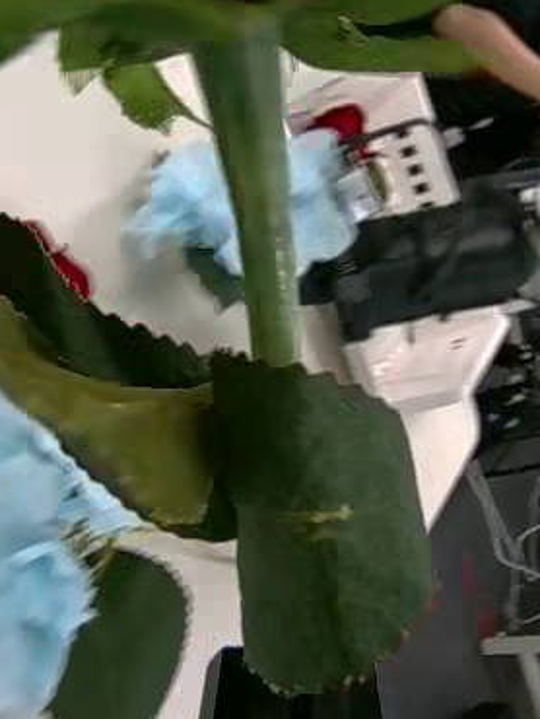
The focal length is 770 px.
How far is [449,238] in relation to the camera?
22.02 inches

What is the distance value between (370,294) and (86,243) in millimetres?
208

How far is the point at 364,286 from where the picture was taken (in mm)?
557

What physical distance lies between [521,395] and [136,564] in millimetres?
965

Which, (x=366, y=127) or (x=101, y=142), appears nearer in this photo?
(x=101, y=142)

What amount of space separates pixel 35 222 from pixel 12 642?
26.4 cm

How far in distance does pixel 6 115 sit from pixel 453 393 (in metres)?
0.502

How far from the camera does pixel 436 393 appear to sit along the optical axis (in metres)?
0.785

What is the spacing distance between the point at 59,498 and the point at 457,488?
278.9 cm

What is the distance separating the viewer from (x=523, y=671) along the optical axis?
3.026 meters

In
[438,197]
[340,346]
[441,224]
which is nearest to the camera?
[441,224]

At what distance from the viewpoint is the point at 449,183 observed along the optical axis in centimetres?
93.5

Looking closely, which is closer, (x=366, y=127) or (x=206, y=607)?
(x=206, y=607)

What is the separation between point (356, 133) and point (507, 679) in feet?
8.954

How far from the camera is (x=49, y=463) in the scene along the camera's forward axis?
0.369m

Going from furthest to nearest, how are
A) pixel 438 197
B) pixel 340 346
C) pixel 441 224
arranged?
pixel 438 197, pixel 340 346, pixel 441 224

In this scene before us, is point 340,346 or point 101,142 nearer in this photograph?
point 101,142

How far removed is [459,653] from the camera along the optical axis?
270.5 cm

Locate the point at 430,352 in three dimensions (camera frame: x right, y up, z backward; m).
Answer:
(0.200, 0.010, -0.949)

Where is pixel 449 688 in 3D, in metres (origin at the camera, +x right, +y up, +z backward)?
(0.593, -1.080, -2.580)

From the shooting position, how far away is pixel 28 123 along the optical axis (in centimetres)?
51.9

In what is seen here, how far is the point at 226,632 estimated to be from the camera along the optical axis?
1.916 ft

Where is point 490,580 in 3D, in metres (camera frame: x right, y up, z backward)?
(0.873, -0.868, -3.060)
